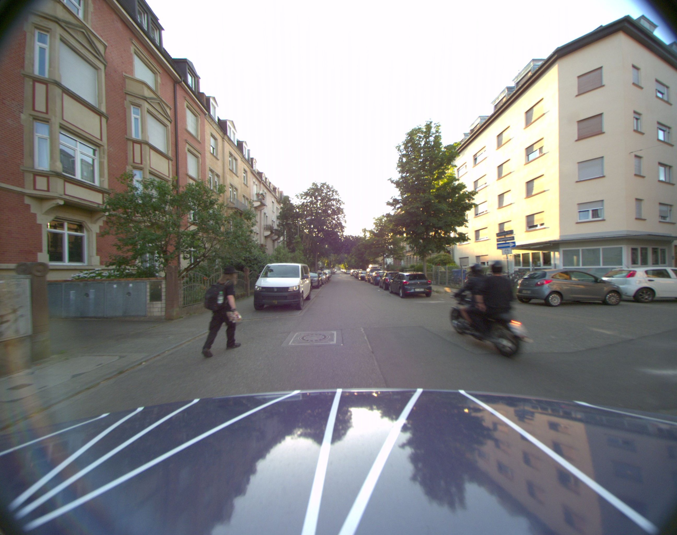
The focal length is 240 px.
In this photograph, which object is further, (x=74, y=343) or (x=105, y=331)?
(x=105, y=331)

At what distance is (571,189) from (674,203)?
827 cm

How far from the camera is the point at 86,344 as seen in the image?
5548 millimetres

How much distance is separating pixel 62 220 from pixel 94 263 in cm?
215

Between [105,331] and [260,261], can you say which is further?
[260,261]

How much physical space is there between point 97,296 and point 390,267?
39206mm

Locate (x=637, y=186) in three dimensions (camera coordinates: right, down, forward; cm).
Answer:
(1895, -530, 1512)

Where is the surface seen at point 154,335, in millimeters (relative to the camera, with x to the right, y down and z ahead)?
(-5034, 1768, 6466)

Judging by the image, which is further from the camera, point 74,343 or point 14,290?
point 74,343

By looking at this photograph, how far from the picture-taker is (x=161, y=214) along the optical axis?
27.8 feet

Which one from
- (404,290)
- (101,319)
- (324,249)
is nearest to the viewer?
(101,319)

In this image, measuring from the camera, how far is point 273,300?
9007 mm

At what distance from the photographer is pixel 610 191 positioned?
49.3 feet

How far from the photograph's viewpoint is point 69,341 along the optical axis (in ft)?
18.9

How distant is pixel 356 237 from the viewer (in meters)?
32.5

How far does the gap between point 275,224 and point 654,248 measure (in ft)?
141

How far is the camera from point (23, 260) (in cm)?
864

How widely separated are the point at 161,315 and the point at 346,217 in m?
29.2

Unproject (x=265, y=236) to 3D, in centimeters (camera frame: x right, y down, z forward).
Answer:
(-1150, -521, 3671)

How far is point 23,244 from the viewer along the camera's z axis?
864cm

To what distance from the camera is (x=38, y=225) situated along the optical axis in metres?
9.09

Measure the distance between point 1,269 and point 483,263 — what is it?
33.7m

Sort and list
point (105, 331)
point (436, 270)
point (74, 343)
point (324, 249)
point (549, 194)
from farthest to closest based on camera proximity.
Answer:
point (324, 249) → point (436, 270) → point (549, 194) → point (105, 331) → point (74, 343)
